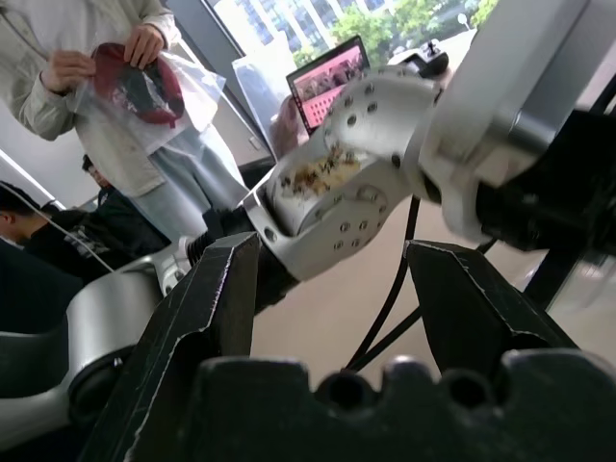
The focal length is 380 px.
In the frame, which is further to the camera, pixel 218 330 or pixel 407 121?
pixel 407 121

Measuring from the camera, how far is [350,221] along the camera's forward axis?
0.652 feet

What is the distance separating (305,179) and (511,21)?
11.2 cm

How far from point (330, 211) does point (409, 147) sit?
0.170ft

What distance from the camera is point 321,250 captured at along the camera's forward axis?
203mm

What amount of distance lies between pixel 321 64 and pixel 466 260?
88.3 centimetres

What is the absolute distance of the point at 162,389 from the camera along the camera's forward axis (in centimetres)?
6.5

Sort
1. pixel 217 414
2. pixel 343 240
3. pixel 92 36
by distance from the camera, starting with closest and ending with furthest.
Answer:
pixel 217 414, pixel 343 240, pixel 92 36

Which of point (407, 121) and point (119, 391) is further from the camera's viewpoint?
point (407, 121)

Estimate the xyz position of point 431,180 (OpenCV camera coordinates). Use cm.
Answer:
(5.4, -2.1, 15.8)

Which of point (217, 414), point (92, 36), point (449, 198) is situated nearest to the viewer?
point (217, 414)

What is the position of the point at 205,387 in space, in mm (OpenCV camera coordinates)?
(-14, 23, 56)

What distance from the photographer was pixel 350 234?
0.203 meters

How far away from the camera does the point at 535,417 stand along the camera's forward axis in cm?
5.1

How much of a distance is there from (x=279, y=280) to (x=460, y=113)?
0.128 m

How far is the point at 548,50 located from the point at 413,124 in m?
0.061

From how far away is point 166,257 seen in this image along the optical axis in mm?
239

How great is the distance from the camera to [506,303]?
67 mm

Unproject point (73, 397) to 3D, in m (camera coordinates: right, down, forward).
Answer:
(-0.111, 0.082, 0.183)

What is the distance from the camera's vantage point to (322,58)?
0.865 m

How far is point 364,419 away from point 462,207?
11.2cm

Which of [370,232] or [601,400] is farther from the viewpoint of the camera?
[370,232]

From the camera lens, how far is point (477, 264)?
0.254ft
